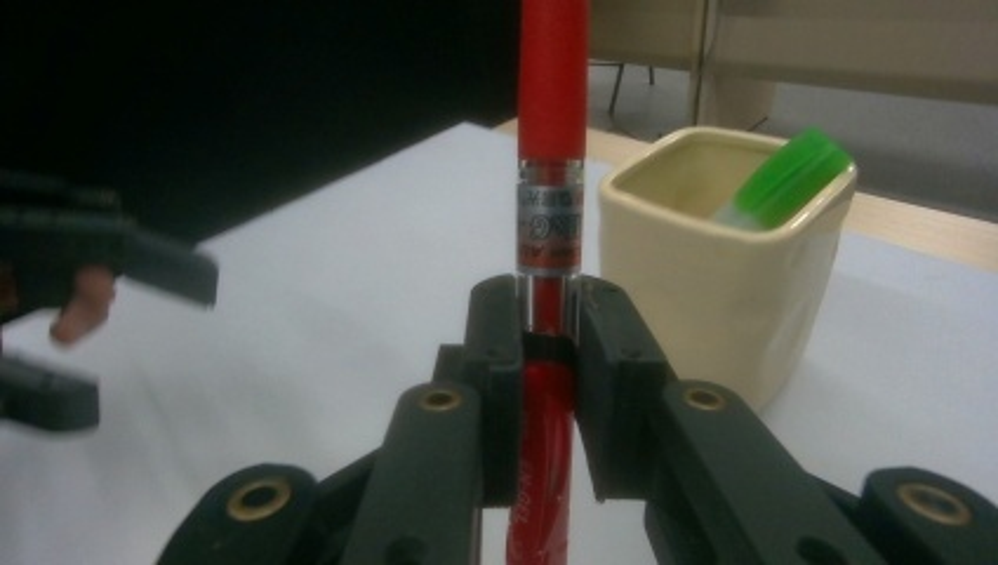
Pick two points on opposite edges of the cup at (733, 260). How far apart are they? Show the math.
Physical span ≈ 10.1 cm
Endpoints: (602, 215), (822, 292)
Apparent span = √((822 − 602)² + (292 − 215)²) = 233 px
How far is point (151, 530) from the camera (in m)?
0.242
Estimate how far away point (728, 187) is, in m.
0.251
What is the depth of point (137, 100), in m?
0.694
